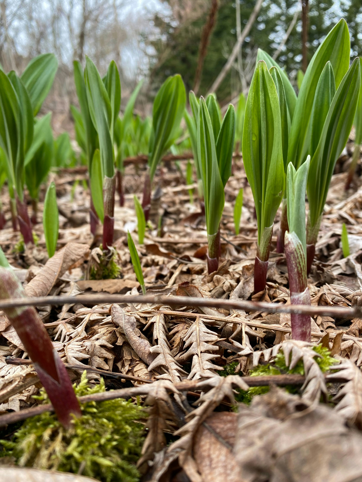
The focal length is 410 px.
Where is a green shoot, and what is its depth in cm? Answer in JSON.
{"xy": [50, 220], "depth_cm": 28.3}
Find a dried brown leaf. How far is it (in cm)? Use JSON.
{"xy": [56, 269], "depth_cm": 27.2}
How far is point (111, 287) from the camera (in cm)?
26.6
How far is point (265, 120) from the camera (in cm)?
20.0
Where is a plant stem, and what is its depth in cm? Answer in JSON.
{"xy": [298, 286], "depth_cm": 17.1}
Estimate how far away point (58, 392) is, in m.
0.14
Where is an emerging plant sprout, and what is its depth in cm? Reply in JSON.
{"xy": [264, 162], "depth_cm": 20.5}
